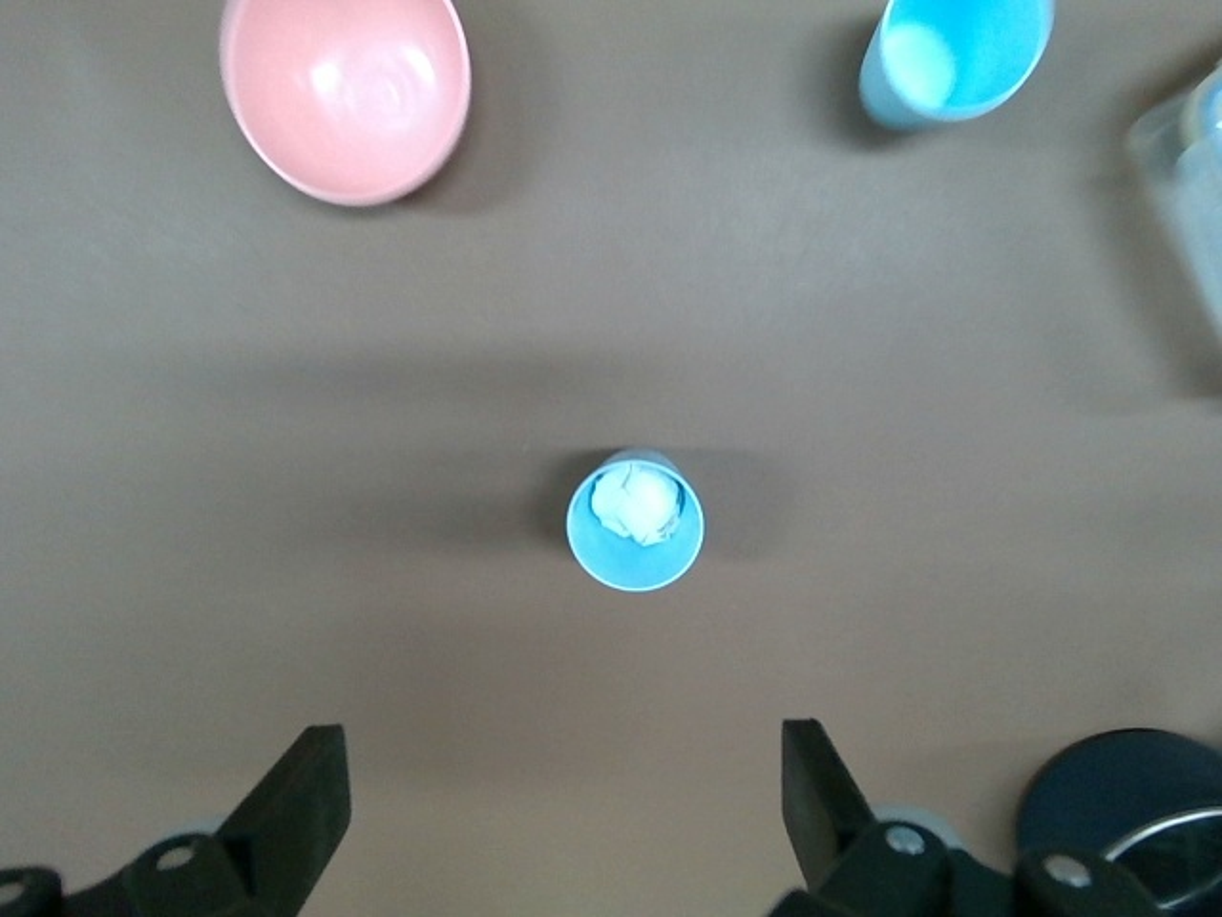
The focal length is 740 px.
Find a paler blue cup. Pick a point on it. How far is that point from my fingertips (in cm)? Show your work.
Where the fingertips would meet: at (566, 730), depth ~ 16.4 cm
Paler blue cup: at (625, 564), depth ~ 44.5 cm
Forward = object depth - fingertip depth = 44.5 - 16.4 = 28.1 cm
Right of the fingertips ~ 1.7 cm
Down from the fingertips ~ 0.2 cm
Total distance = sqrt(forward**2 + right**2 + down**2) = sqrt(28.1**2 + 1.7**2 + 0.2**2) = 28.2 cm
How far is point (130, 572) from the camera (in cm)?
52.5
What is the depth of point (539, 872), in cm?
56.4
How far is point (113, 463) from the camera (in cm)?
50.5
